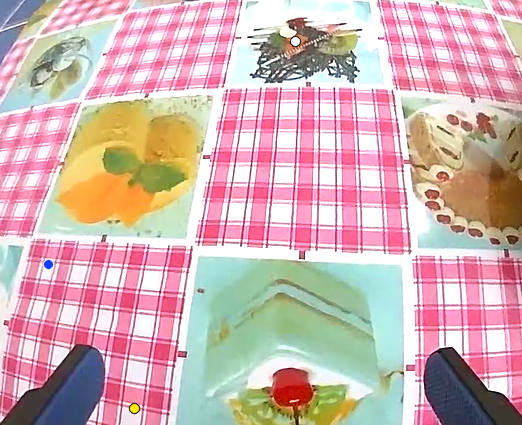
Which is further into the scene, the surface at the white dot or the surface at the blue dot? The surface at the white dot.
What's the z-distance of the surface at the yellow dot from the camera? 17.3 cm.
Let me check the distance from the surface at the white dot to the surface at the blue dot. 24.6 cm.
